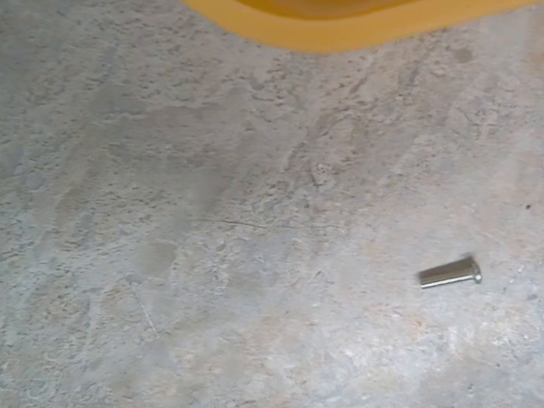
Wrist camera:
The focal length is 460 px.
- Distance of the spot at (406,117) from the lens (inches)? Round it. Answer in a sentence.
- The depth of the spot at (406,117) is 6in.
- The spot at (454,174) is how far from the camera (inches)? Round it. Answer in a sentence.
- Relative to the camera, the spot at (454,174) sits at a depth of 6in.
- Give me the depth of the spot at (231,202). In inches, please. Round it. Answer in a sentence.
- The picture puts the spot at (231,202) at a depth of 7in.
- The spot at (65,156) or the spot at (382,66), which one's closer? Answer in a sentence.
- Between the spot at (382,66) and the spot at (65,156), the lens is nearest to the spot at (382,66).
- Could you estimate how far the spot at (263,163) is from the camera (inches)? Round it. Answer in a sentence.
- The spot at (263,163) lies at roughly 7in from the camera.
- The spot at (46,27) — depth (inches)? Round it. Answer in a sentence.
- The distance from the camera to the spot at (46,27) is 7in.
